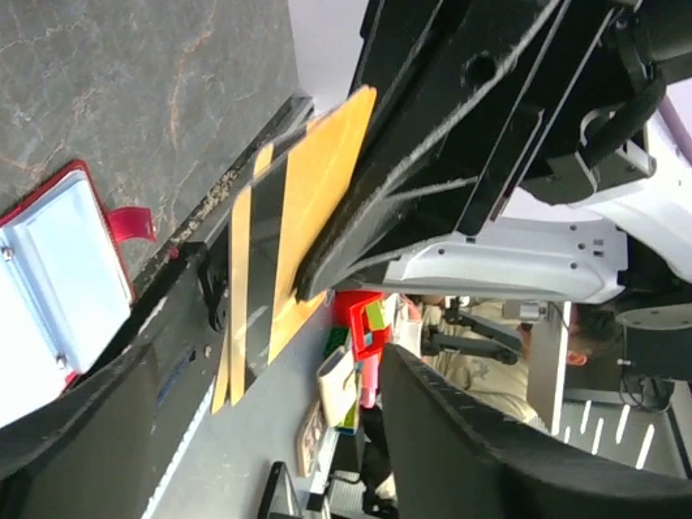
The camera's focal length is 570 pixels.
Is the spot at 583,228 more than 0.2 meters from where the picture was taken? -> yes
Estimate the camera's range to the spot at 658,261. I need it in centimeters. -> 48.7 centimeters
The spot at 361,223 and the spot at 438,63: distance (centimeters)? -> 5.1 centimeters
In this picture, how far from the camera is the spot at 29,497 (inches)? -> 2.4 inches
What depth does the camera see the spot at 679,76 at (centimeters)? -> 26.6 centimeters
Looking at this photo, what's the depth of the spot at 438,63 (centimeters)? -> 16.8 centimeters
